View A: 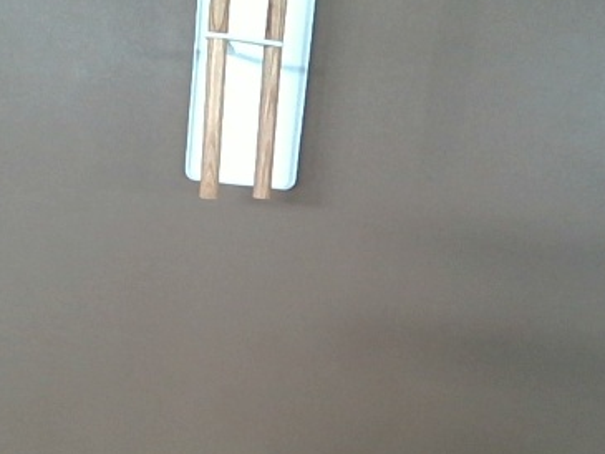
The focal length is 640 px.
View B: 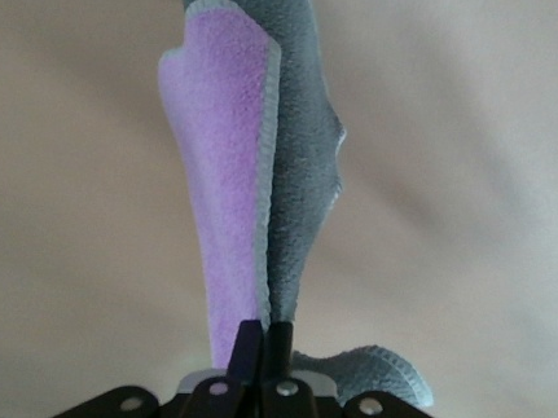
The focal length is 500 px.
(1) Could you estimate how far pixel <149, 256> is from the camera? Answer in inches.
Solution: Close to 22.7 inches.
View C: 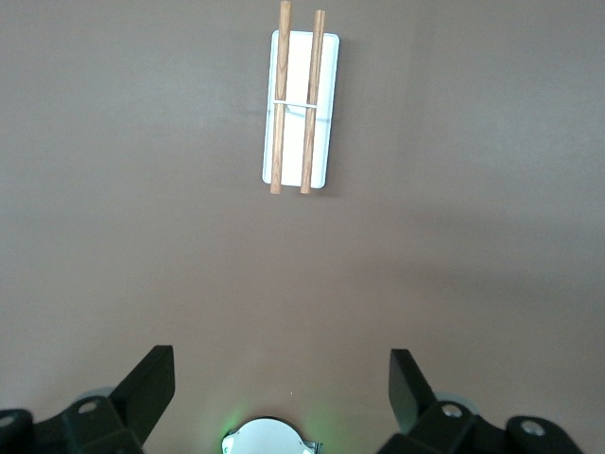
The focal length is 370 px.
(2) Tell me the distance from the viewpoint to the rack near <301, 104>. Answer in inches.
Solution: The depth is 20.5 inches.
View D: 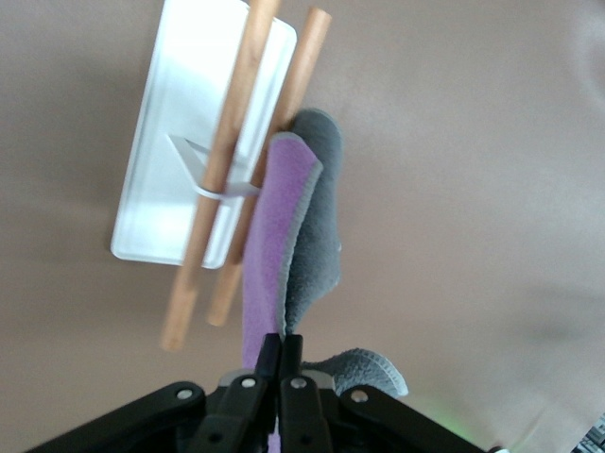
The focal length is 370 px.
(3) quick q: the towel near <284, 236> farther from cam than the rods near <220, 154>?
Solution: No.
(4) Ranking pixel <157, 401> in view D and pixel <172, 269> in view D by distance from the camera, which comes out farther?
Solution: I'd go with pixel <172, 269> in view D.
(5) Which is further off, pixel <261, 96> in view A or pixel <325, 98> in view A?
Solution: That would be pixel <325, 98> in view A.
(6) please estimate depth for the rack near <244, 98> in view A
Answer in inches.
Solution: It's 22.4 inches away.
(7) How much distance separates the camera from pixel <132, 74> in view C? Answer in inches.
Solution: The camera is 23.8 inches from pixel <132, 74> in view C.
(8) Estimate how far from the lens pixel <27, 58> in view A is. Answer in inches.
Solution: The camera is 23.7 inches from pixel <27, 58> in view A.
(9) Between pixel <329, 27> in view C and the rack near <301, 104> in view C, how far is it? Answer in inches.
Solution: Around 6.0 inches.
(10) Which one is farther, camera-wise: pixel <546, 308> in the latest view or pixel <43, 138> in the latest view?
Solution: That's pixel <546, 308> in the latest view.
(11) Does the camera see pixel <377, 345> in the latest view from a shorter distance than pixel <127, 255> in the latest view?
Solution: No.
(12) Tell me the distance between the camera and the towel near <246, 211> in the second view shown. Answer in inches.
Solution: That's 7.2 inches.
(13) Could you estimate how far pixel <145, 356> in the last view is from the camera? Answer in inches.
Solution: It's 15.8 inches away.
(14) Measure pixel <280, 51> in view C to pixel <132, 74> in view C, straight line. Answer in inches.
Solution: Around 11.6 inches, point to point.
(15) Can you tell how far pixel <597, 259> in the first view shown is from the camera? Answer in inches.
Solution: 24.7 inches, roughly.
